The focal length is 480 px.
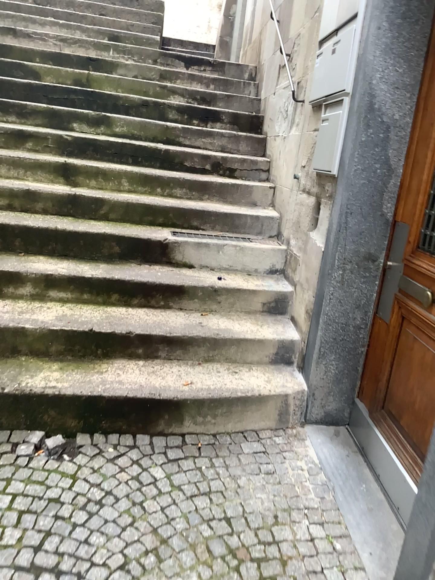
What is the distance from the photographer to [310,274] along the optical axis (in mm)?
2637

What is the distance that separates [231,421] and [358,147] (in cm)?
129

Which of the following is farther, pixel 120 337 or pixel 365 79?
pixel 120 337

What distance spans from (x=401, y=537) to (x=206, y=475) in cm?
71

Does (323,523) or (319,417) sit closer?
(323,523)

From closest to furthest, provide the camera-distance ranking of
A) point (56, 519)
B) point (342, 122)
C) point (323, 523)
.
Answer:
point (56, 519)
point (323, 523)
point (342, 122)

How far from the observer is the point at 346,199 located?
6.75ft

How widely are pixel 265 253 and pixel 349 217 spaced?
2.86ft

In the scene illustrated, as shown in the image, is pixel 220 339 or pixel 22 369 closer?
pixel 22 369

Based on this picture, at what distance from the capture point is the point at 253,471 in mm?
1910

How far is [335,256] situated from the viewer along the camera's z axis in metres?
2.12

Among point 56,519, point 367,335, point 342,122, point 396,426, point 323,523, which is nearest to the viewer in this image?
point 56,519

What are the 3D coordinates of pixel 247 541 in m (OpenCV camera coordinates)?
(0.10, 0.84, 1.57)

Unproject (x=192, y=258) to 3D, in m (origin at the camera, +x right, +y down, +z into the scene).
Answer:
(-0.14, -0.15, 2.79)

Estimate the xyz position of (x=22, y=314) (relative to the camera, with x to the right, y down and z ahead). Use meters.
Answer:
(-0.90, 0.15, 2.24)

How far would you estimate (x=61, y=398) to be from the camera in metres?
1.98

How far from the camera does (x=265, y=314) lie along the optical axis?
8.54ft

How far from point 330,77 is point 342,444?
1.64 meters

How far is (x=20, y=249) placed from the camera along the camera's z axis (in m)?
2.65

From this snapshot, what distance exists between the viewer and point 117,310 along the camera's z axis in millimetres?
2395

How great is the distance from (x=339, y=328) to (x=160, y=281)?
3.20 feet

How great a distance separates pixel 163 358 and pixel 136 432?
0.39 m

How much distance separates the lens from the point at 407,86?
190cm
